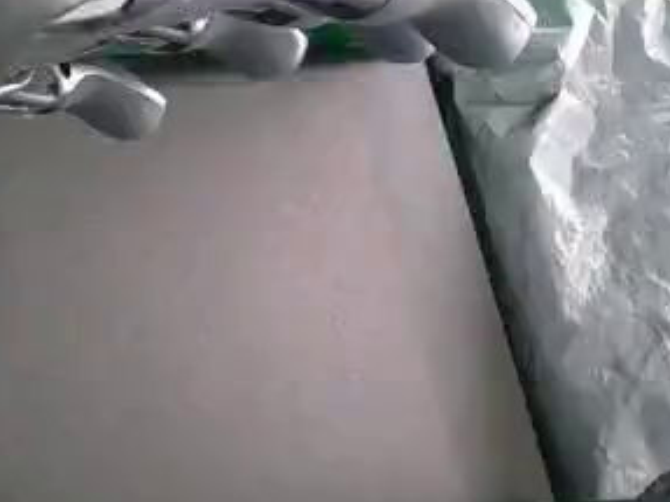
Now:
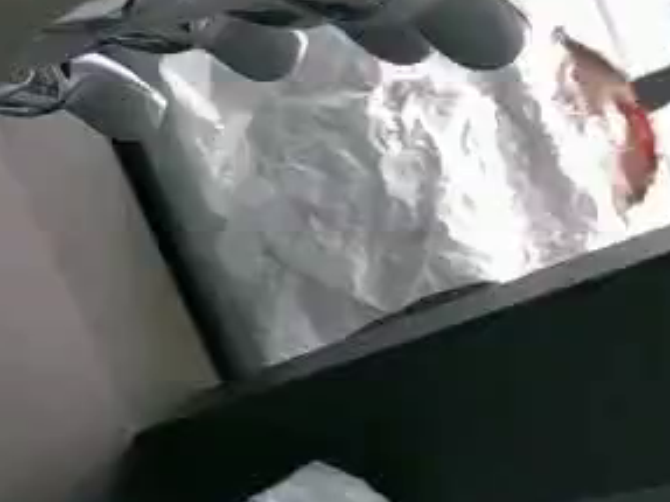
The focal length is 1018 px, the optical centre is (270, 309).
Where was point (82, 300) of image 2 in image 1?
[448, 403]
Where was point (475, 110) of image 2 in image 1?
out of view
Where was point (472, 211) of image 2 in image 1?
out of view
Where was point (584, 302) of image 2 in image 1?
out of view
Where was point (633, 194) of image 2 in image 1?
out of view
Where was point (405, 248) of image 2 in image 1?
out of view
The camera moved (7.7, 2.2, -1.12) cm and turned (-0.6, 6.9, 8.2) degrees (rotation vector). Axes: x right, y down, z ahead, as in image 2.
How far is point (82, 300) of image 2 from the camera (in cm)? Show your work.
Same point in image 1: (448, 403)
Lens distortion: small
Without the rotation = (448, 403) rotated by (0.6, -6.9, -8.2) degrees = (335, 374)
Disparity in x = 335 - 82 = 253 px
Pixels from centre = 335 - 270 = 65 px
Depth = (focal length * move right - pixels from centre * move ahead) / disparity = (1018 * 7.7 - 65 * (-1.12)) / 253 = (7838.6 - (-72.8)) / 253 = 7911.4 / 253 = 31.3 cm
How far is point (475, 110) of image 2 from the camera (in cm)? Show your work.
Same point in image 1: out of view, so can't triangulate
Depth by eye ~ 43.2 cm
